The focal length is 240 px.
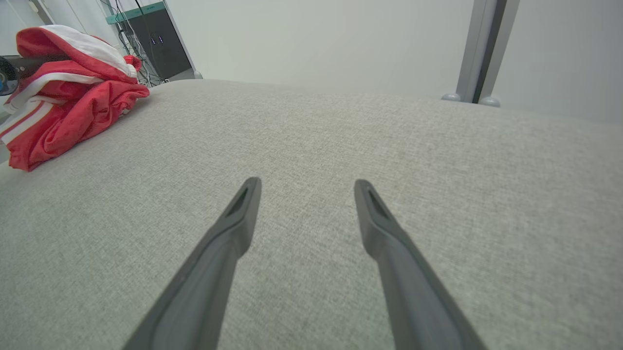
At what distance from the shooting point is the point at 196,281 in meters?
0.06

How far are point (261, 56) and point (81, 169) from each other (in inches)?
24.18

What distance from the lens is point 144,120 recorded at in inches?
13.10

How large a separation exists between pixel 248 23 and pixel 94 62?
486 mm

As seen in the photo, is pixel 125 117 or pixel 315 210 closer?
pixel 315 210

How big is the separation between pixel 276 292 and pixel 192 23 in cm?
101.4

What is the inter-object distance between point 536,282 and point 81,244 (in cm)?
27.4

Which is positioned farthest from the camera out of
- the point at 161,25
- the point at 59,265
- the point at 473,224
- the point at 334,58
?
the point at 161,25

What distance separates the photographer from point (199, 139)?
10.07 inches

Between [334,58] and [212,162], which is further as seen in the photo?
[334,58]

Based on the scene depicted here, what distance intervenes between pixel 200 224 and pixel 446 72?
1.733 feet

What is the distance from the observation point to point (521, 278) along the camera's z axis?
10.4 cm

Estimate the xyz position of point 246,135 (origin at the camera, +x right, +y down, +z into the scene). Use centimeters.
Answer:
(-6.6, -3.8, 24.6)

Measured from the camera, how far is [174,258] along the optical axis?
0.14 meters

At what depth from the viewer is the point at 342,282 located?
116 mm

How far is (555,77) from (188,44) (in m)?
1.11

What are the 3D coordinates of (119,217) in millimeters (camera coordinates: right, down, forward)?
(-146, 35, 180)

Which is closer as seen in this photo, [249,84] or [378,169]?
[378,169]

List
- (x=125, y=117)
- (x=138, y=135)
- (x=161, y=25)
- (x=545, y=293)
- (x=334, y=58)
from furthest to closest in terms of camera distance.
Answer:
(x=161, y=25) > (x=334, y=58) > (x=125, y=117) > (x=138, y=135) > (x=545, y=293)

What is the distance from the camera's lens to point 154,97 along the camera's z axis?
41.9 centimetres

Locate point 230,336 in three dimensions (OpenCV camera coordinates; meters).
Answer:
(-0.036, 0.074, 0.106)

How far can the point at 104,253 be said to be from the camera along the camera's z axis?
0.16 metres

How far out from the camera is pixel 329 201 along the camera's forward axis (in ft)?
0.52
